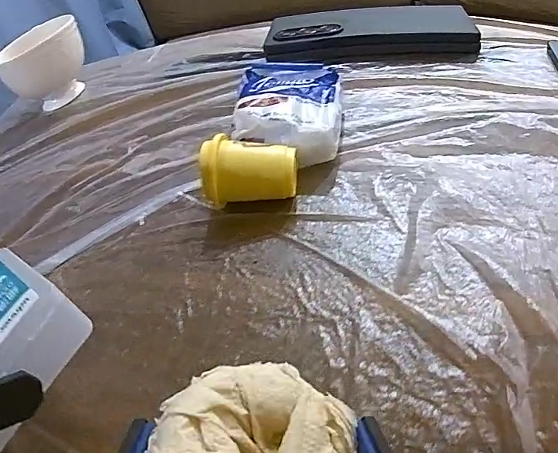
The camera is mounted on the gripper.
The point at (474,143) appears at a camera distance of 22.4 cm.
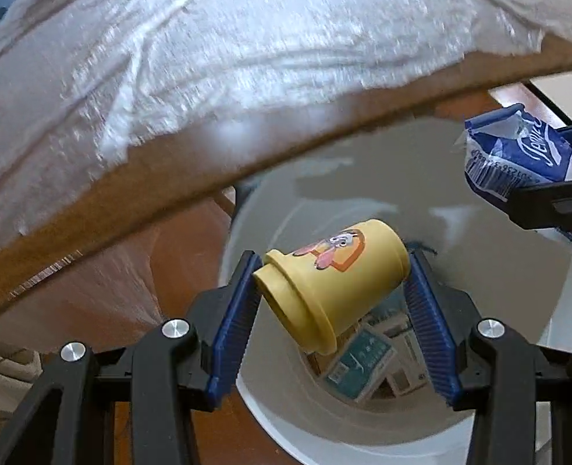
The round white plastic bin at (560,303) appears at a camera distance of 22.4 cm.
